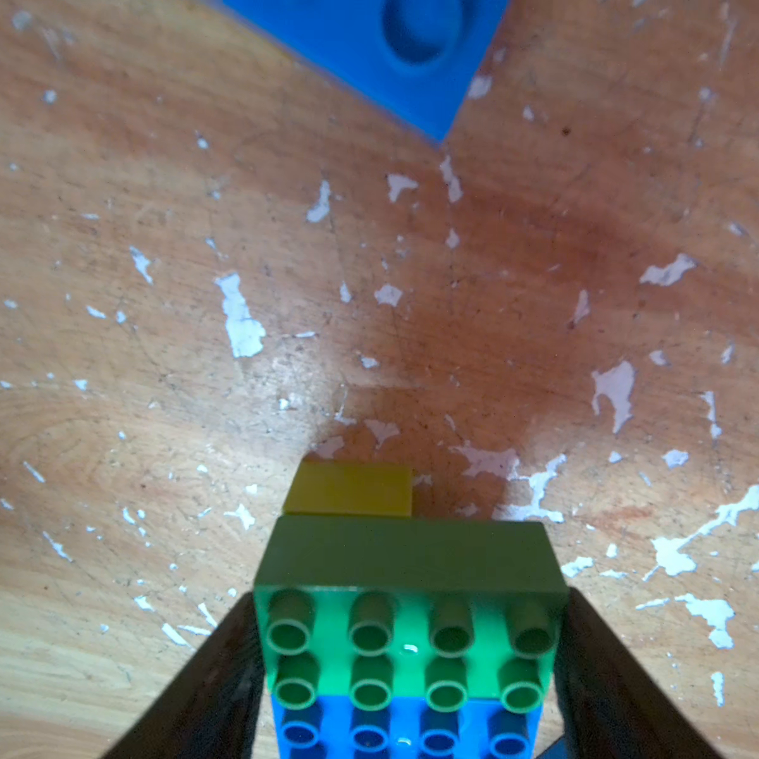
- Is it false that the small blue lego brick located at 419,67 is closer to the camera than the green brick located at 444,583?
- no
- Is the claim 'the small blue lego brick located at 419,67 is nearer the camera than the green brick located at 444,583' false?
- no
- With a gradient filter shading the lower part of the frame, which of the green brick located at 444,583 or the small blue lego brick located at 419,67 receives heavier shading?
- the green brick
